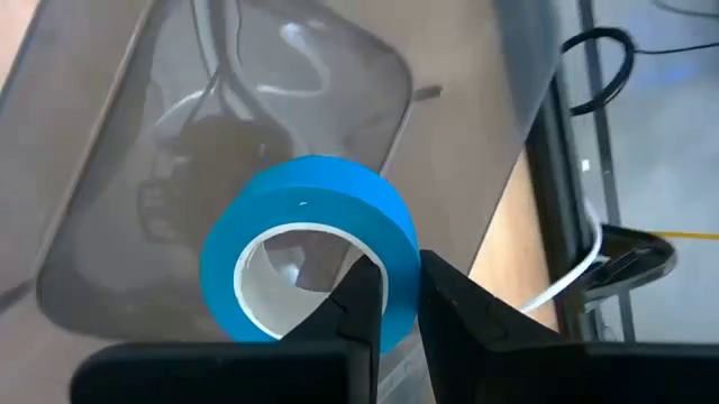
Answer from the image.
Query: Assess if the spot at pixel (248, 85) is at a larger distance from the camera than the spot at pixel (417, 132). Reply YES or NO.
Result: NO
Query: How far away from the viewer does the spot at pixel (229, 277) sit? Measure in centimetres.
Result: 10.0 centimetres
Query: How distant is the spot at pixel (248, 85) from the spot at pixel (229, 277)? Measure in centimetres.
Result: 9.9 centimetres
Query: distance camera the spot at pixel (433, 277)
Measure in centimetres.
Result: 8.5 centimetres
